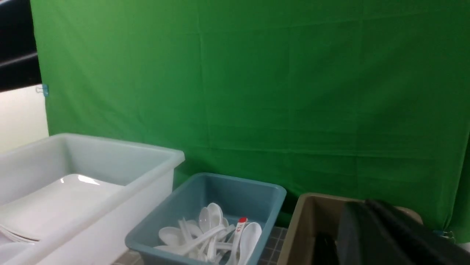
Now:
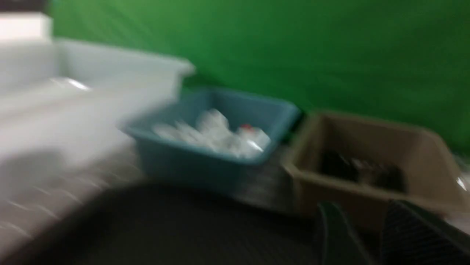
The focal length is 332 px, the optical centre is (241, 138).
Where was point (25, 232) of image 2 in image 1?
out of view
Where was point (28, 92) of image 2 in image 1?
[39, 193]
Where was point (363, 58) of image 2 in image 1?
[337, 146]
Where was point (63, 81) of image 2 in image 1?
[70, 175]
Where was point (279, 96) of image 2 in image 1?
[267, 179]
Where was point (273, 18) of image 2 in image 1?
[253, 114]
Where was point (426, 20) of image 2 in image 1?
[387, 113]
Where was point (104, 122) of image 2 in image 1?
[108, 235]
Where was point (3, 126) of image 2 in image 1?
out of view
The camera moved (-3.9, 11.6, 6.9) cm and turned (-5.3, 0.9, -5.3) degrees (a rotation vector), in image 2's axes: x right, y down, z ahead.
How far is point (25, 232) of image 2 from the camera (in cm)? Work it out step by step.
In image 1: out of view, so can't triangulate
Estimated depth ≈ 38.9 cm
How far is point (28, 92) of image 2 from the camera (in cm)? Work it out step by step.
In image 1: (39, 193)
Lens distortion: small
Corrected for the turn = (39, 193) rotated by (5.3, -0.9, 5.3) degrees = (31, 143)
Parallax in y = 143 − 92 = 51 px
Pixels from centre = 143 − 138 = 5 px
Depth = (focal length × move down − pixels from centre × move ahead) / parallax = (332 × 11.6 − 5 × 6.9) / 51 = (3851.2 − 34.5) / 51 = 3816.7 / 51 = 74.8 cm
